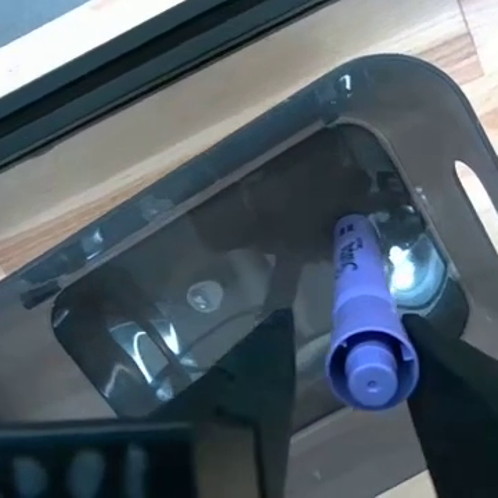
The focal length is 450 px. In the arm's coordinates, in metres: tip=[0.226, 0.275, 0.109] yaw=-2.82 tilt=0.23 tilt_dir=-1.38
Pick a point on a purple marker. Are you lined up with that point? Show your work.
Purple marker: at (371, 358)
Where the gripper would land: (353, 331)
Error right in the picture ≈ -0.001 m
Error up in the picture ≈ 0.004 m
Picture right, in the arm's axes = (cos(yaw), sin(yaw)) = (cos(-2.82), sin(-2.82)) = (-0.949, -0.316)
Picture up, in the arm's axes = (-sin(yaw), cos(yaw)) = (0.316, -0.949)
Move = error right × picture right + error up × picture up = -0.001 × (-0.949, -0.316) + 0.004 × (0.316, -0.949) = (0.002, -0.003) m
New position = tip + move = (0.226, 0.275) + (0.002, -0.003) = (0.228, 0.272) m
Distance to move = √(0.002² + (-0.003)²) = 0.004 m
Lined up (within 0.02 m)? 0.004 < 0.02, so yes
